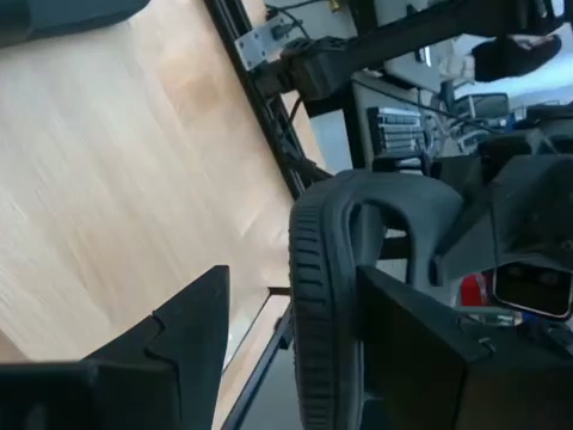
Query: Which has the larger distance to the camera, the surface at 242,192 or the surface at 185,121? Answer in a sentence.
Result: Of the surface at 242,192 and the surface at 185,121, the more distant from the viewpoint is the surface at 242,192.
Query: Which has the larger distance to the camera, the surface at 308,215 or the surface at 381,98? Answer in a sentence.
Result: Of the surface at 308,215 and the surface at 381,98, the more distant from the viewpoint is the surface at 381,98.
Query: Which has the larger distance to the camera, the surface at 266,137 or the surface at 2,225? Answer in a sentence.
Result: Of the surface at 266,137 and the surface at 2,225, the more distant from the viewpoint is the surface at 266,137.
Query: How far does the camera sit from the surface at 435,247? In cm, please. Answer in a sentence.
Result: The distance between the lens and the surface at 435,247 is 17.4cm.
